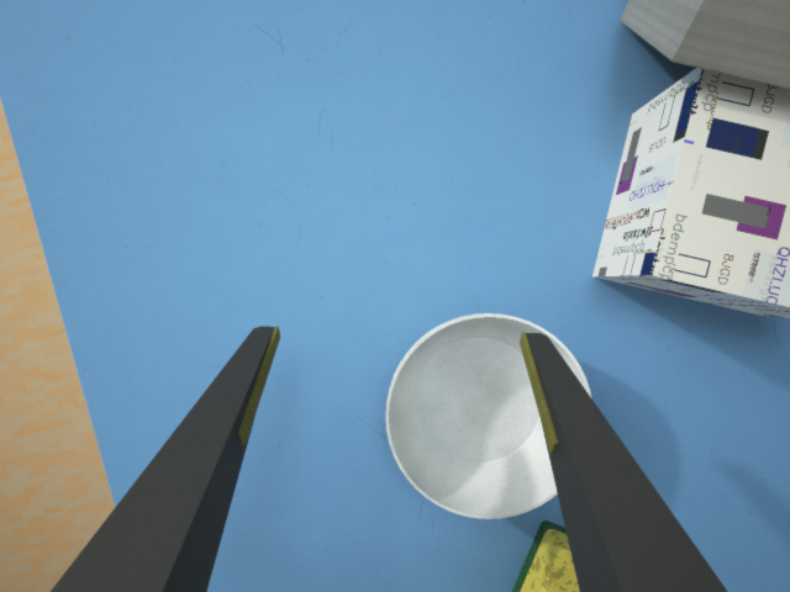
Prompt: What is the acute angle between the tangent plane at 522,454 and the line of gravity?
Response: about 47°

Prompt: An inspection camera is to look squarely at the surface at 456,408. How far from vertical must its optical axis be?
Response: about 0°

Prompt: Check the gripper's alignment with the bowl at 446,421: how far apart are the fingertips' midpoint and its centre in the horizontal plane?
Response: about 51 millimetres

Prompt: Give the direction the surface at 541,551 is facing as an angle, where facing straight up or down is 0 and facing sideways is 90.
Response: about 88°

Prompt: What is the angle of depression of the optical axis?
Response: about 88°

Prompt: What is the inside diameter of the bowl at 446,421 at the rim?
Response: about 79 millimetres

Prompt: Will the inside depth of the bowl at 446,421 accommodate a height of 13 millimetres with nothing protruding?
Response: yes

